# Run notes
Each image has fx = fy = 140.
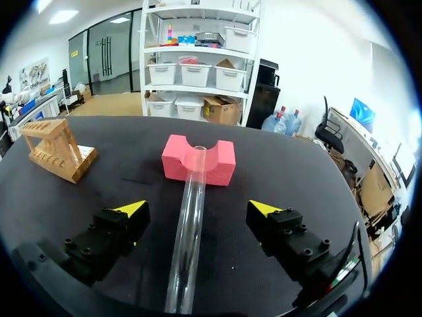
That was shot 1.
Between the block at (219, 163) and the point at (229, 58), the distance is 175.0 cm.
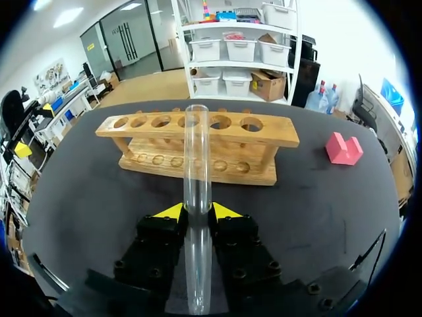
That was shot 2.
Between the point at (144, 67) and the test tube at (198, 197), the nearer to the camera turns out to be the test tube at (198, 197).
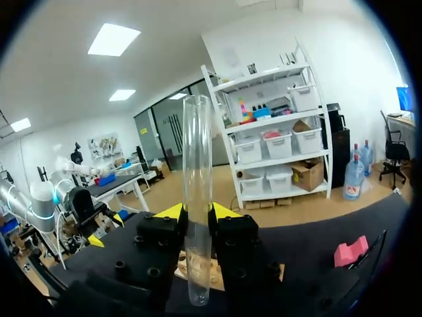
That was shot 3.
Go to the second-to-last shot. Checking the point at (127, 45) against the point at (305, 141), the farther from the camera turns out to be the point at (127, 45).
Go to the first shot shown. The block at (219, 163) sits 14.5 cm from the camera.
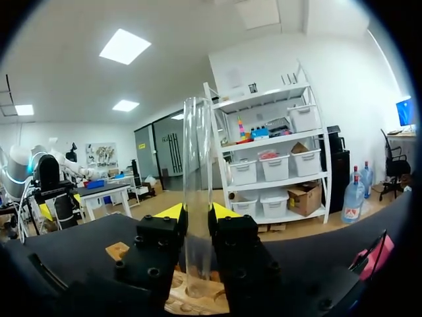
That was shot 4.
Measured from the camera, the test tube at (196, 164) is 9.5 cm away.
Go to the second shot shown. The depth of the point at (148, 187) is 18.5 cm.
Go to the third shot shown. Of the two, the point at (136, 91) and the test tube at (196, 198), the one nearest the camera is the test tube at (196, 198).
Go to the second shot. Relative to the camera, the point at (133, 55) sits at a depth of 257.6 cm.
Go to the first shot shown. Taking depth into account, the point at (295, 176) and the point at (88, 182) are 31.7 cm apart.
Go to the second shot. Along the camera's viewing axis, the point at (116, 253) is 12.3 cm out.
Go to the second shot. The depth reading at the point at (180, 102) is 32.0 cm.
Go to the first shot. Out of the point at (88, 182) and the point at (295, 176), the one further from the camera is the point at (295, 176).
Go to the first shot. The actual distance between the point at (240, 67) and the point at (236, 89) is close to 54.7 cm.
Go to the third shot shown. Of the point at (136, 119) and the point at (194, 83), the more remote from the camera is the point at (136, 119).
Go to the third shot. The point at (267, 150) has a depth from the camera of 143.2 cm.
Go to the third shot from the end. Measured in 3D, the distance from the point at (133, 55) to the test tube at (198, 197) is 394.2 cm.
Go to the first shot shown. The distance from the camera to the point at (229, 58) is 140.6 cm.
